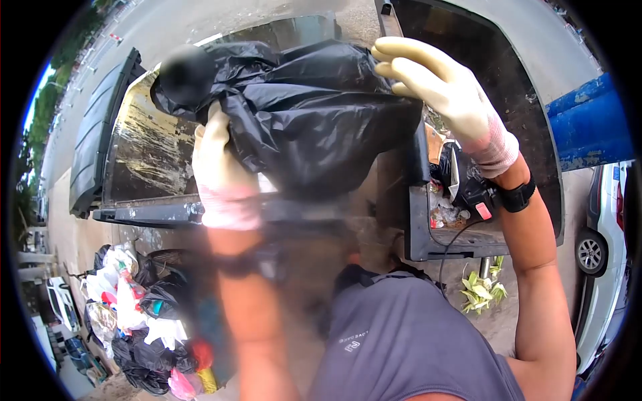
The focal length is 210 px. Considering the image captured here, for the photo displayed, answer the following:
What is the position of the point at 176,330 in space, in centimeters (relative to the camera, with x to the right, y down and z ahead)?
(-60.9, 47.2, 55.5)

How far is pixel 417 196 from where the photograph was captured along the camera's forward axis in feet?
1.416

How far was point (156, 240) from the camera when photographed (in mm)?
1610

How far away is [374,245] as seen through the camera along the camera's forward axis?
1.313 meters

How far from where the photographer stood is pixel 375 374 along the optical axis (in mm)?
180

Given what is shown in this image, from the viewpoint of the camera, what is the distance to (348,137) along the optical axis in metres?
0.199

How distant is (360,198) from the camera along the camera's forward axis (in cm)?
137.0

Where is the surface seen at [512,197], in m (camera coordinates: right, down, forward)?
(0.217, -0.019, 0.168)

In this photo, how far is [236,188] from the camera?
193 mm

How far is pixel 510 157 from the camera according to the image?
0.139 m

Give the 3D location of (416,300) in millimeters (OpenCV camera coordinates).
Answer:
(157, 154, 317)

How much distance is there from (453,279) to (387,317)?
1.310m

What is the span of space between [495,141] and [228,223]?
0.277 metres

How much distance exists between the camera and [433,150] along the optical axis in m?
0.982
